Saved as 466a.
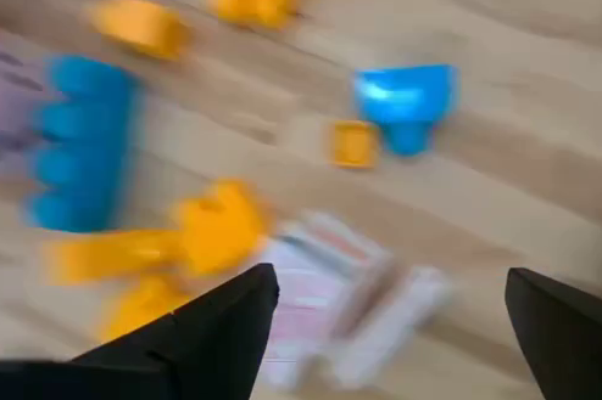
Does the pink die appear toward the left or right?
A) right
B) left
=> B) left
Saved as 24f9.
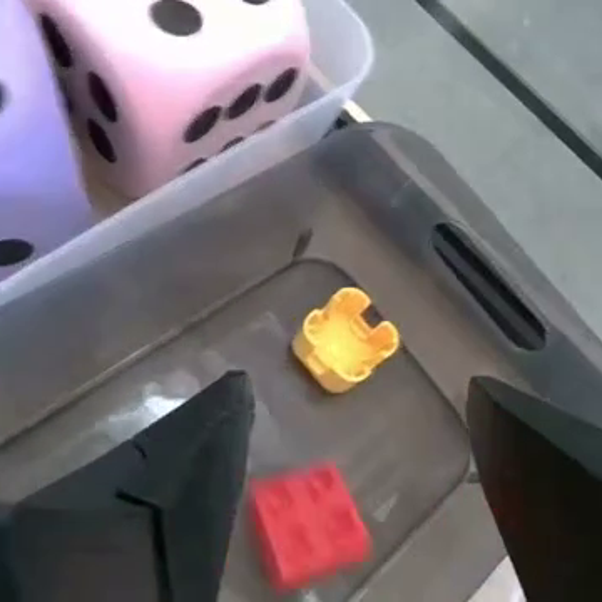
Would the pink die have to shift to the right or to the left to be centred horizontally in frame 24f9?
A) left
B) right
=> B) right
